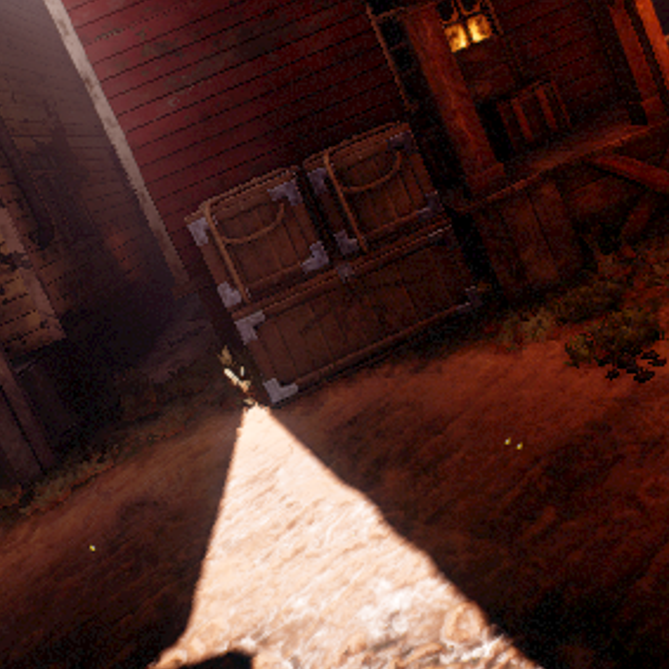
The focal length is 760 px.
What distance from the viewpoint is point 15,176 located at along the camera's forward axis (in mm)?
9241

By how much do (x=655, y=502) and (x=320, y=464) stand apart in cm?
245

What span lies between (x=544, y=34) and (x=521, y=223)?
142 inches

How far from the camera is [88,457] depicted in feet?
25.1

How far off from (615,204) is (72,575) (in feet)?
16.6

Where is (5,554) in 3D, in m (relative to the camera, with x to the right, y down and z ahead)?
(-2.45, 1.59, 6.24)

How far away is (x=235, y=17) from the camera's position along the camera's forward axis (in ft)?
27.6

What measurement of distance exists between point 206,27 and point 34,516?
5.39 meters

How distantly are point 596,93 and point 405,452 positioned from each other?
237 inches

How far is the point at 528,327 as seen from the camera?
5.60 m

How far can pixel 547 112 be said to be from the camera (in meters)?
7.52

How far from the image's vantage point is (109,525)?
19.4 feet

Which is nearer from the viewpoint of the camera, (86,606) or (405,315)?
(86,606)

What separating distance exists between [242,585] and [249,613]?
30 centimetres

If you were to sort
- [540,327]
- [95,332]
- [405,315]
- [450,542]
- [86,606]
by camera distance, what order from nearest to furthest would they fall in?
[450,542], [86,606], [540,327], [405,315], [95,332]

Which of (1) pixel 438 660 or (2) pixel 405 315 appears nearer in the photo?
(1) pixel 438 660

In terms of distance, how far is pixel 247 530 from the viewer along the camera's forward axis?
4802 mm

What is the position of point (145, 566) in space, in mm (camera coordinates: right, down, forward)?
(-1131, 1362, 4996)

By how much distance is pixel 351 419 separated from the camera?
5748 mm

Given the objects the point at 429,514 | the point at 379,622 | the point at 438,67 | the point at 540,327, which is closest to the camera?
the point at 379,622

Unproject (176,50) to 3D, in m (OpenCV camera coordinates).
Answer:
(-1.83, -3.32, 8.52)

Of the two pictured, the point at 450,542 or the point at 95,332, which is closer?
the point at 450,542

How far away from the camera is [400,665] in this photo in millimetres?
3115
